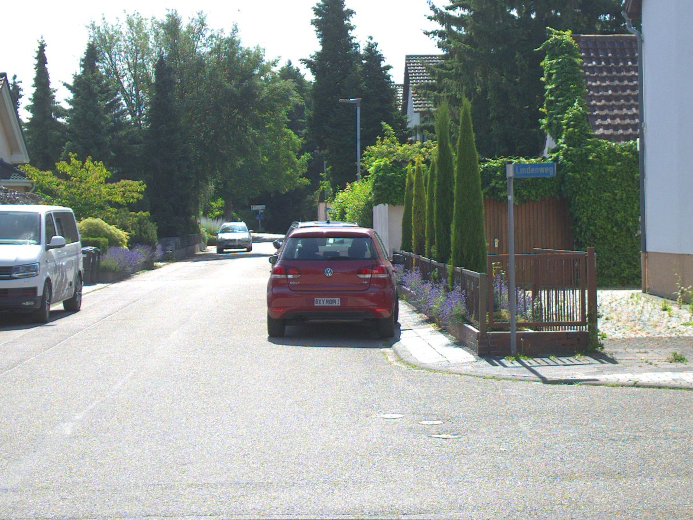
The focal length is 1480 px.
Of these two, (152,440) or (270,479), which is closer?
(270,479)

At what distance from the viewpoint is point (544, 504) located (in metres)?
8.02

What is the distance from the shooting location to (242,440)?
10633mm

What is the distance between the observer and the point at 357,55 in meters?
71.3

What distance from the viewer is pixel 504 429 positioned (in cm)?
1115

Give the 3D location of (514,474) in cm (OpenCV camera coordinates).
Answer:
(102, 129, 901)

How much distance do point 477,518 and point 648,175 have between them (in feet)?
78.3

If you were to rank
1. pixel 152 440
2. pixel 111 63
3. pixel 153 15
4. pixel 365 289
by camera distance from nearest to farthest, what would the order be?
pixel 152 440
pixel 365 289
pixel 111 63
pixel 153 15

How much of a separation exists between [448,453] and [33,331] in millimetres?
13309

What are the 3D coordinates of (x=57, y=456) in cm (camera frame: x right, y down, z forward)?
(-196, 132, 1005)

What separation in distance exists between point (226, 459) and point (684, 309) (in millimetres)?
13406

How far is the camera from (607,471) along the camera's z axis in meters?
9.14

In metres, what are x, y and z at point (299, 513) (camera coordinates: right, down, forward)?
(-0.25, 1.34, 7.92)

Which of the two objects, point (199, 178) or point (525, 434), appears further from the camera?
point (199, 178)

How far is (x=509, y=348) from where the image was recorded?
16.6 metres

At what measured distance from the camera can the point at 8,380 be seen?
1533 cm

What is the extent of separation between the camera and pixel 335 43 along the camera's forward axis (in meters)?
71.6

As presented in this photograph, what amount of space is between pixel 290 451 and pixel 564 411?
2880 millimetres

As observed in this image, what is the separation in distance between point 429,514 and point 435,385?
6.36 m

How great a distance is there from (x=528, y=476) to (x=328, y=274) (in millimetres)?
10822

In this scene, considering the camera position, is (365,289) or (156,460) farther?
(365,289)

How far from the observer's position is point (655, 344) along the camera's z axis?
17.5 m

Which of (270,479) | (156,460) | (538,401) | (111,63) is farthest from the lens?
(111,63)
